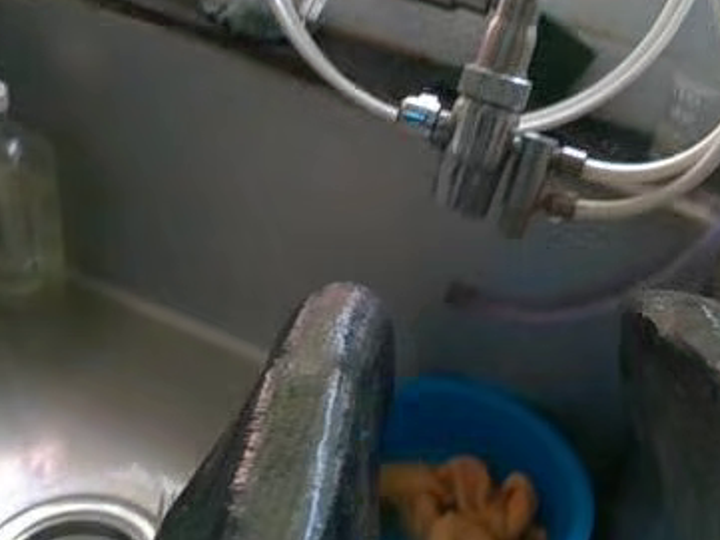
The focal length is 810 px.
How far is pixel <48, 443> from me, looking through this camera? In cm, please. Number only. 52.2
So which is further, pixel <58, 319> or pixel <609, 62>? pixel <58, 319>
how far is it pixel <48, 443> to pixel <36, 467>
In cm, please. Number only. 2.0
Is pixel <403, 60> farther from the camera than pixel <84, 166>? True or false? false
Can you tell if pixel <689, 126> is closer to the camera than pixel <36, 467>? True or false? true
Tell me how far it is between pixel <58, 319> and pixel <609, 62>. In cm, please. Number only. 43.0
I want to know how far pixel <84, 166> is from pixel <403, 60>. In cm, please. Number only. 25.4
